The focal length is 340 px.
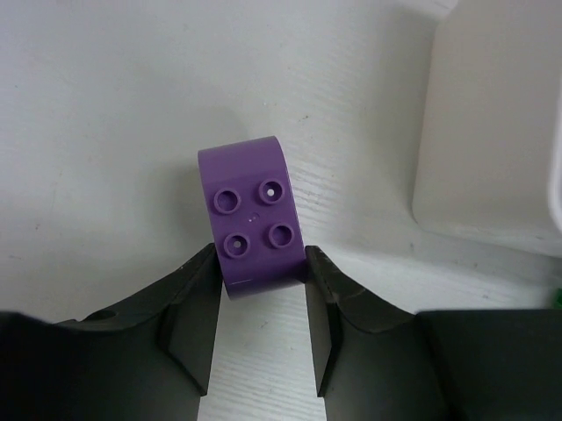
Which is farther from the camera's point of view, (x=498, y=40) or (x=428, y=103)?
(x=428, y=103)

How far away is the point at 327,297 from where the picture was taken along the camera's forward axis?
9.0 centimetres

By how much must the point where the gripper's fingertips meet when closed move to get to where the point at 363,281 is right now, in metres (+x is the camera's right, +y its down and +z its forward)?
(0.049, 0.020, 0.036)

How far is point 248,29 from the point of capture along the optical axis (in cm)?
17.9

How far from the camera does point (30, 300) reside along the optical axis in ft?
0.49

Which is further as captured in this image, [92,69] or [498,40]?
[92,69]

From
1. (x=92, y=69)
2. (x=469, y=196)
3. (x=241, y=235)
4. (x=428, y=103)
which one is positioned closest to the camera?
(x=241, y=235)

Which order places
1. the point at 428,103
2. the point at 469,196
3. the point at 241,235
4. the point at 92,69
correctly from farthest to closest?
the point at 428,103 > the point at 92,69 > the point at 469,196 > the point at 241,235

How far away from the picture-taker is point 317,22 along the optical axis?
0.19 m

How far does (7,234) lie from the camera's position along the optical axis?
14.9 centimetres

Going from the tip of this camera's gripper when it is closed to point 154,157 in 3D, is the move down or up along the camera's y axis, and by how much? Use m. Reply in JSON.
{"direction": "up", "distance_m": 0.044}

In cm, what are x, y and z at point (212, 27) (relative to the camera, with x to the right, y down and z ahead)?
(-3.6, -9.7, 17.5)

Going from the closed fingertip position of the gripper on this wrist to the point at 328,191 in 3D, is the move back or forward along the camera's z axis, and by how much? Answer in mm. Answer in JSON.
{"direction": "forward", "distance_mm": 34}

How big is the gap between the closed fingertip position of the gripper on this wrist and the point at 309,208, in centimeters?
4.2

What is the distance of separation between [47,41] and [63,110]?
0.03m

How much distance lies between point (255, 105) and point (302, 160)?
3.7 cm

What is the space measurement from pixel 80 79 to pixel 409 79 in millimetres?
174

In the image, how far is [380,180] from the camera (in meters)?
0.19

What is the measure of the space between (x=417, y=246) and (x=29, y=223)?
7.66 inches

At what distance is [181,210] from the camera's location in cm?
16.6

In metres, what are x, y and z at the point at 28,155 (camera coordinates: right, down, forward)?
(-0.115, -0.027, 0.153)

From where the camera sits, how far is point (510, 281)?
0.678ft

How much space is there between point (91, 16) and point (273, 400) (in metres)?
0.21

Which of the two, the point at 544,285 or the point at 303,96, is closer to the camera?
the point at 303,96

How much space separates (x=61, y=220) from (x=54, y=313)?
42mm

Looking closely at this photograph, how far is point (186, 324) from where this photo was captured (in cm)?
8.6

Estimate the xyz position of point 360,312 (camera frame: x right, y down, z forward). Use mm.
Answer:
(17, 22, 77)
